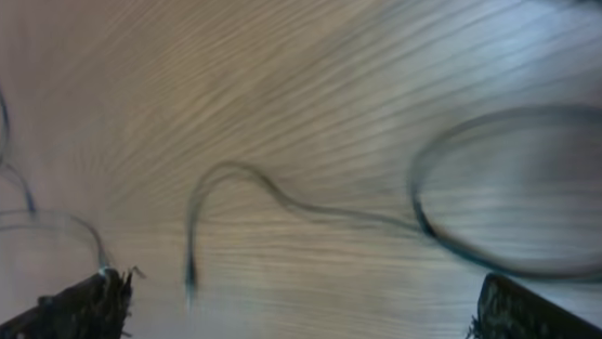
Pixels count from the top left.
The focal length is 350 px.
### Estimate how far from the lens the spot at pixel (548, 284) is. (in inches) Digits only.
7.3

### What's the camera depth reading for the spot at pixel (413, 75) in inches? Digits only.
7.8

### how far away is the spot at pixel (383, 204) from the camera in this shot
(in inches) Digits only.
9.1

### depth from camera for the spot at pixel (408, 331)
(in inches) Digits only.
9.6

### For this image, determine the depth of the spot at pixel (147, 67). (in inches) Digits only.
13.5

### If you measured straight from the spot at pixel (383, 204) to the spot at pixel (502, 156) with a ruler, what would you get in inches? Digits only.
3.0

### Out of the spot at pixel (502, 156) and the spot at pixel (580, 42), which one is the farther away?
spot at pixel (502, 156)

